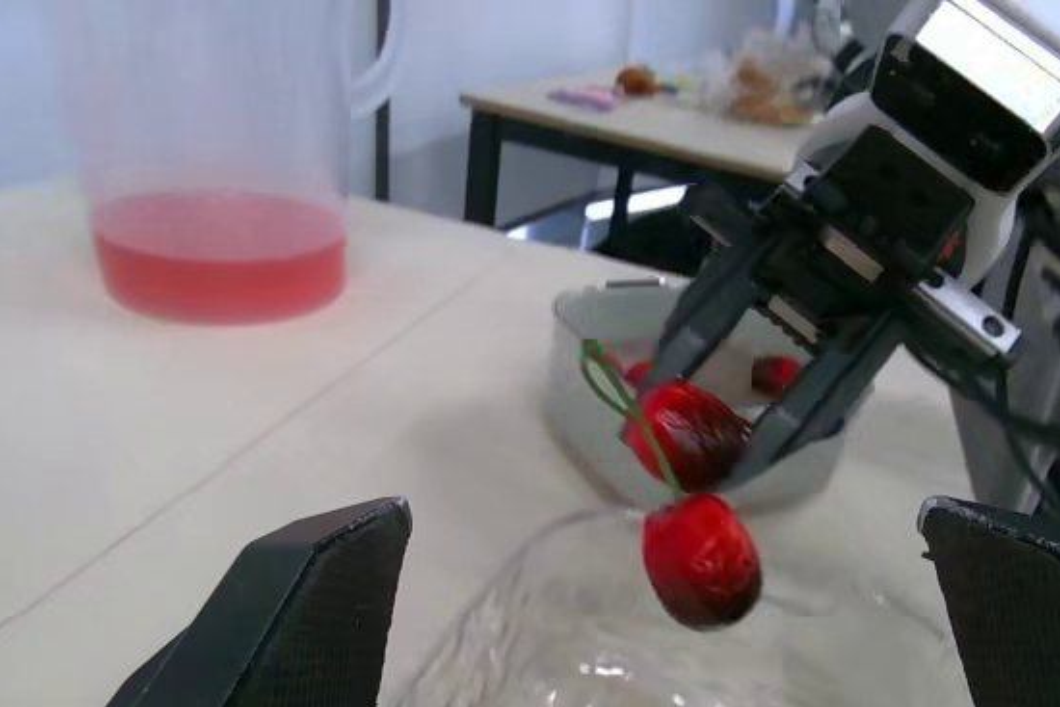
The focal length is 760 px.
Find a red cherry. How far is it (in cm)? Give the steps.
Position in the image: (702, 559)
Edge pixels: (674, 504), (730, 623)
Size in the image = sqrt((730 - 674)^2 + (623 - 504)^2) = 132 px
Physical size: about 2.7 cm
Distance from the camera = focal length * physical size / size in the image = 760 * 2.7 / 132 = 15.5 cm
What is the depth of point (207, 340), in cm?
49.0
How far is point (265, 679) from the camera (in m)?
0.061
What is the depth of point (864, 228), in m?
0.181
